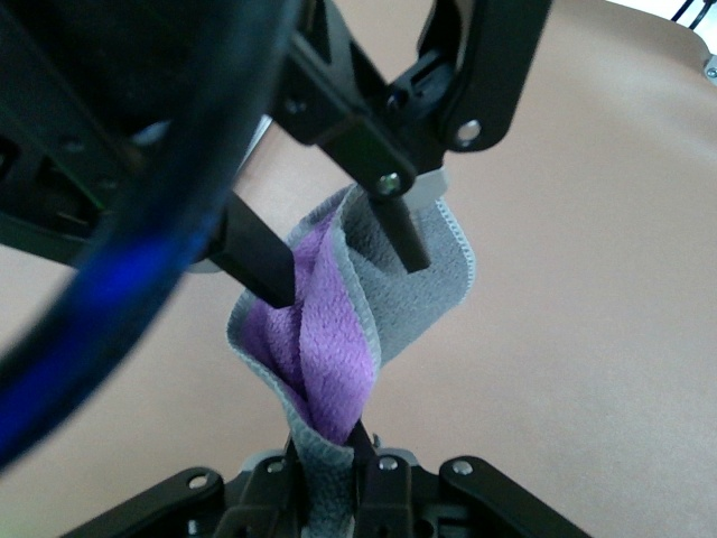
[request] What's the camera's distance to the point at (415, 287) in centimeters? Just the number.
[reply] 15.8
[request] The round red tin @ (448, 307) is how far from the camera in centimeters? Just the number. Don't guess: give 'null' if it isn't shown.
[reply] null
[request] Give the depth of the point at (31, 91) relative to the camera. Give it in centimeters. Just the number.
[reply] 6.7
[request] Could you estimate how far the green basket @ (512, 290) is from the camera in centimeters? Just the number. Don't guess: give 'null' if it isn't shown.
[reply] null
